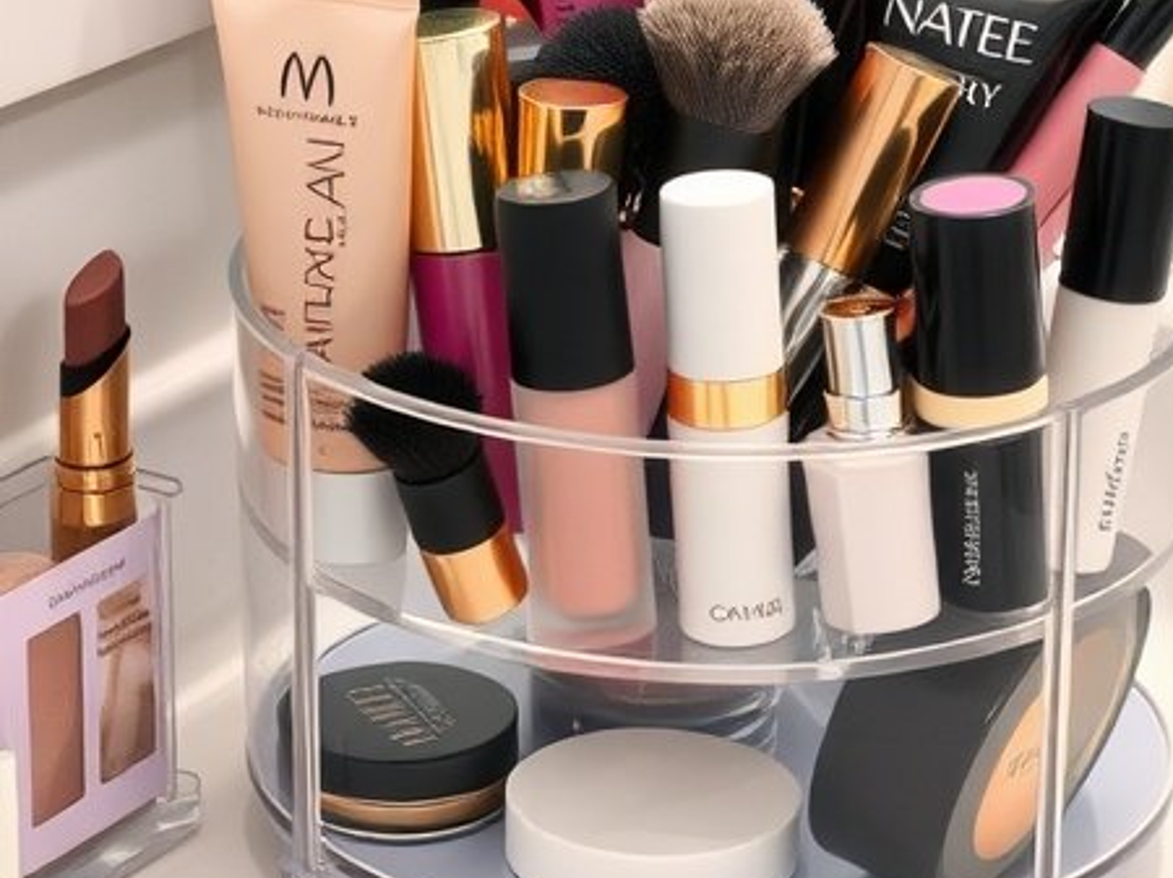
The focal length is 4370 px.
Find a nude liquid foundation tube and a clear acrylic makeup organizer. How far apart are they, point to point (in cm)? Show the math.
Nude liquid foundation tube: pixel (321, 199), depth ≈ 102.4 cm
Clear acrylic makeup organizer: pixel (712, 702), depth ≈ 105.1 cm
Difference in the image plane ≈ 15.2 cm
Depth difference = 105.1 − 102.4 = 2.7 cm
Straight-line distance = √(difference in the image plane² + depth difference²) = √(15.2² + 2.7²) = 15.4 cm
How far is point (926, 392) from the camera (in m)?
0.988
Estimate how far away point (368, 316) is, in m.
1.033
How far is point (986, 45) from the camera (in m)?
1.034
